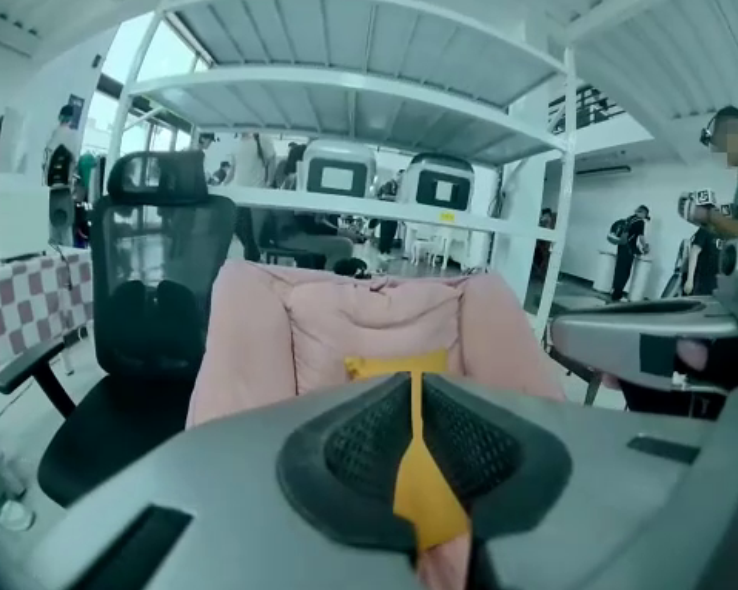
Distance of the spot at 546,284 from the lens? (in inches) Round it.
That's 36 inches.

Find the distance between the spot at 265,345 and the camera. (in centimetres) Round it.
It's 39 centimetres away.

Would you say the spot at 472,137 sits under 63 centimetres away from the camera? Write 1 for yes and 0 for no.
0

